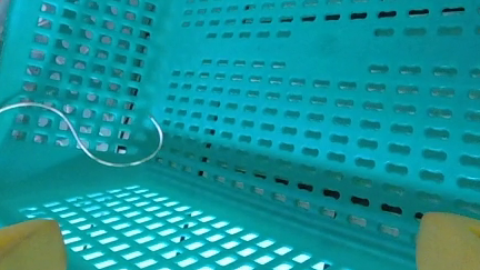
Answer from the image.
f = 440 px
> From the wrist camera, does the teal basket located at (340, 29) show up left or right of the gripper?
Right
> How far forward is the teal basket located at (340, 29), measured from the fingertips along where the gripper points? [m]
0.164 metres
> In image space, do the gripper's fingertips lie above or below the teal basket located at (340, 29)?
Below
